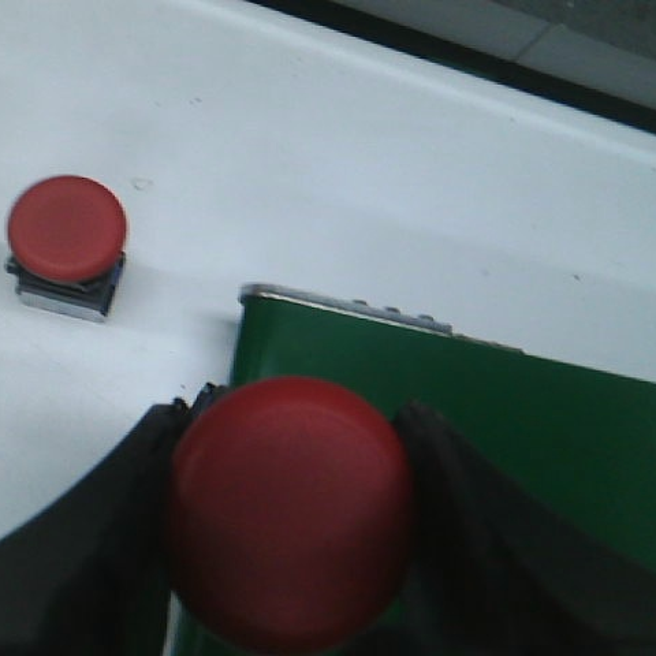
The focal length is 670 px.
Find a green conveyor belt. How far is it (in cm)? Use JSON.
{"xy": [509, 438], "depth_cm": 25.3}
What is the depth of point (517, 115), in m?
0.383
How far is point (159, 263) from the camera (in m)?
0.307
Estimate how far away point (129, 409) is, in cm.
28.7
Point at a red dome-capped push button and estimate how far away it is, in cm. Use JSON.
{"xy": [290, 511], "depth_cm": 9.9}
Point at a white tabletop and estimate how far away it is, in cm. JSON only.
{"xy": [399, 176], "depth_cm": 35.2}
